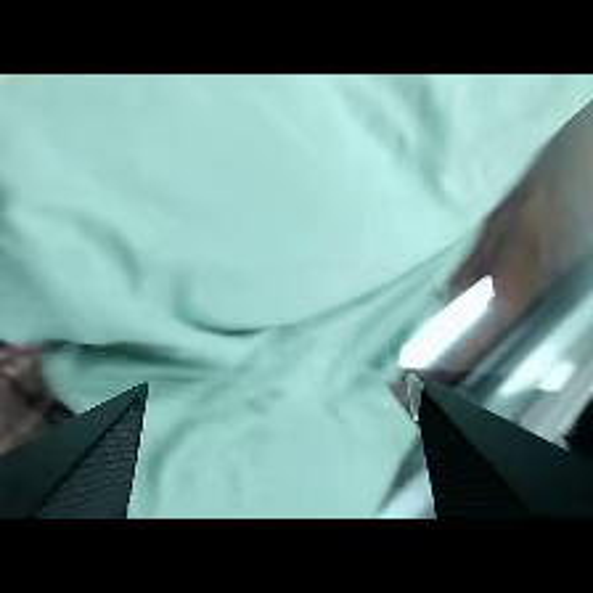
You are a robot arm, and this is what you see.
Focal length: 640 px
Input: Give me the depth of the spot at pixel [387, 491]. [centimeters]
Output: Roughly 54 centimeters from the viewpoint.
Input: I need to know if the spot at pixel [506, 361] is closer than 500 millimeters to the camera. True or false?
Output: False
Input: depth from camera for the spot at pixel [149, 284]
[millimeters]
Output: 350 millimeters from the camera.
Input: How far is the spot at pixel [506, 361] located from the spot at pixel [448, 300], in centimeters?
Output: Around 13 centimeters.
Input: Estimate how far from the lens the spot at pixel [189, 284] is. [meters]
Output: 0.37 meters.
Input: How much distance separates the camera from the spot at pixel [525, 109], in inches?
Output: 24 inches or so.
